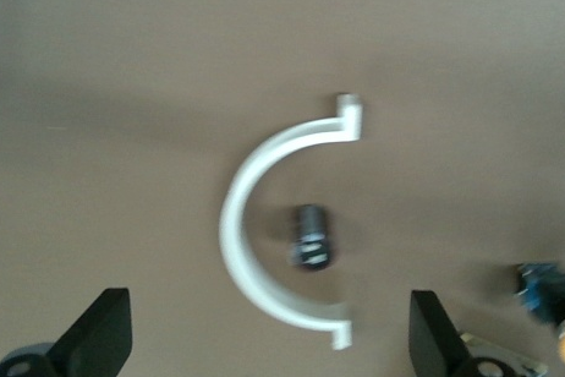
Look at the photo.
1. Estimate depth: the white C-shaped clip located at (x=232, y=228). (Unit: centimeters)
Approximately 33.4 centimeters.
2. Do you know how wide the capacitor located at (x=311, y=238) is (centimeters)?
I'd put it at 2.5 centimeters.
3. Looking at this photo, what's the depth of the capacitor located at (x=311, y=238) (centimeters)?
Depth: 31.3 centimeters.
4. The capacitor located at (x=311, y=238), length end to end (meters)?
I'd put the capacitor located at (x=311, y=238) at 0.049 meters.
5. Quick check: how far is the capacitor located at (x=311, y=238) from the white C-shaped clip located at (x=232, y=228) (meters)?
I get 0.059 meters.
